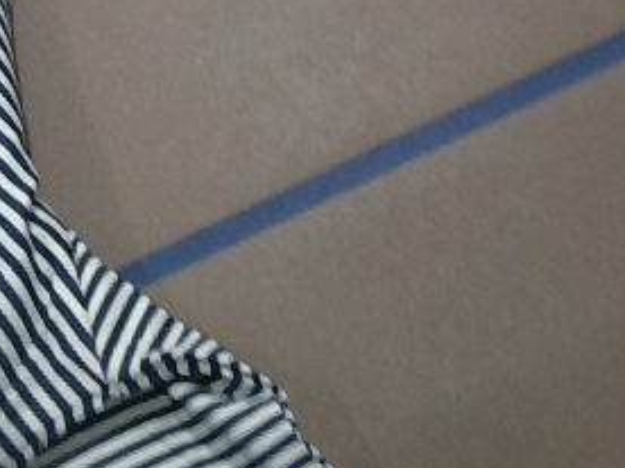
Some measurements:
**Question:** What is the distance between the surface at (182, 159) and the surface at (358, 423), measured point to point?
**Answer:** 10.3cm

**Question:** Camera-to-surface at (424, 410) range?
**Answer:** 27.8cm

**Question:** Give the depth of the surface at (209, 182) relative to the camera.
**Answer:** 32.0cm

